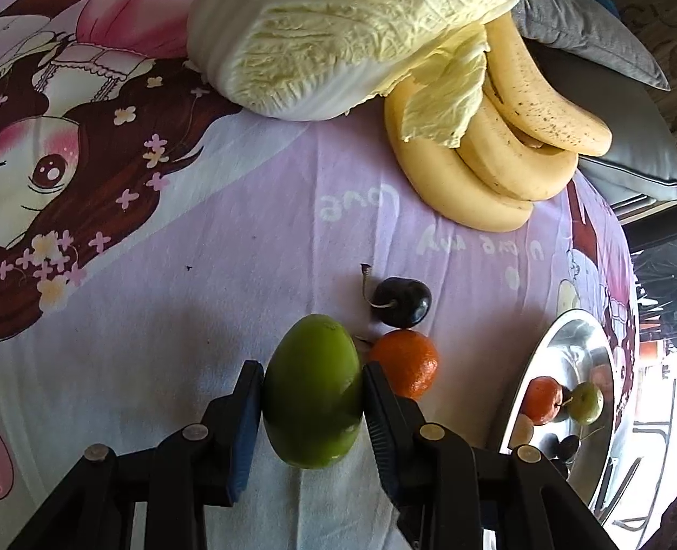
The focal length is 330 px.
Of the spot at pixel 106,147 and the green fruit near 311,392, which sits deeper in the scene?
The spot at pixel 106,147.
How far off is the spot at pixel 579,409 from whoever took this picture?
Roughly 22.1 cm.
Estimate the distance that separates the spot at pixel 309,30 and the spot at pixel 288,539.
Roughly 22.3 cm.
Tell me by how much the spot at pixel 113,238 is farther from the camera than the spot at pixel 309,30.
Roughly 2.8 cm.
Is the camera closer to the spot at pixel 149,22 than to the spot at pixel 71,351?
No.
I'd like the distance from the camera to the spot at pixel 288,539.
Roughly 12.5 cm.
